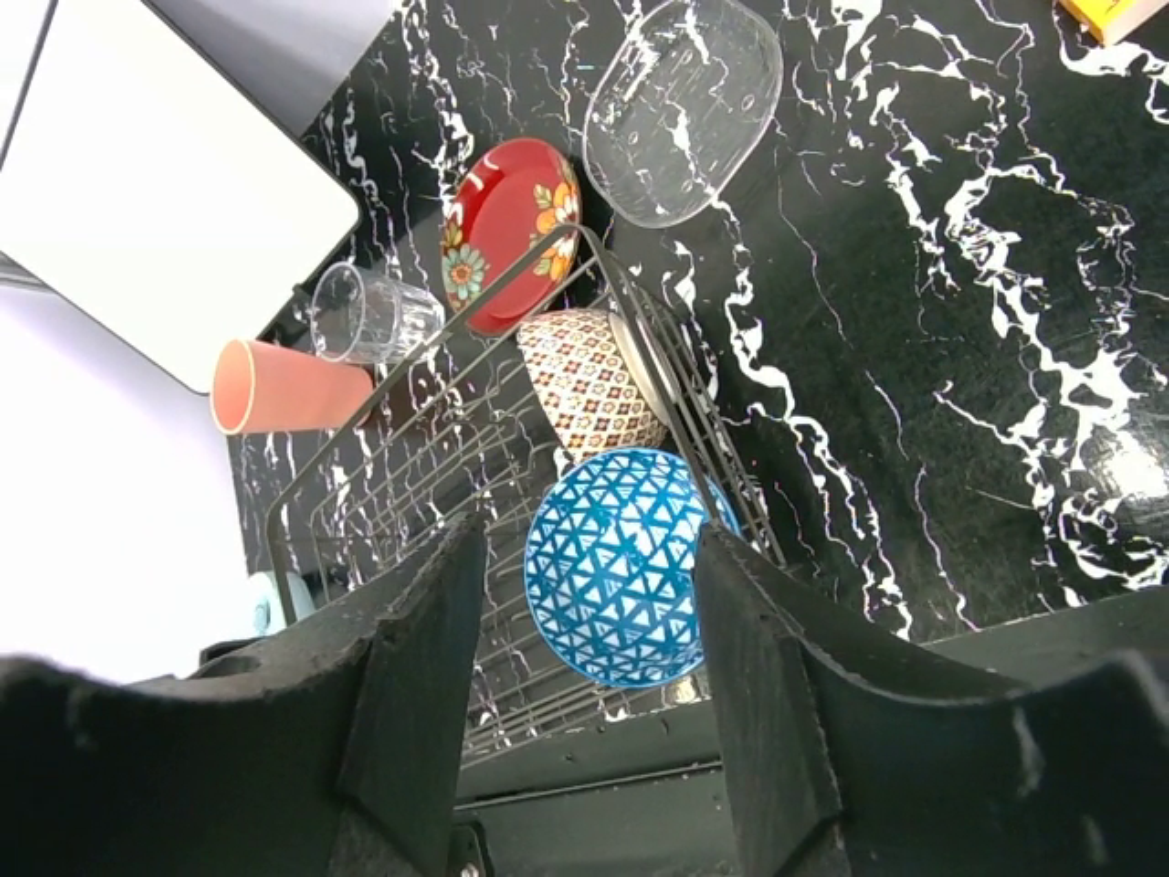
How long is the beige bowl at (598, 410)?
0.085 meters

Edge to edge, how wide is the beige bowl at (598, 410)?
0.052 meters

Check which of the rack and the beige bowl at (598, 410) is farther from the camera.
The rack

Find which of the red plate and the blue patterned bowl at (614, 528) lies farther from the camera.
The red plate

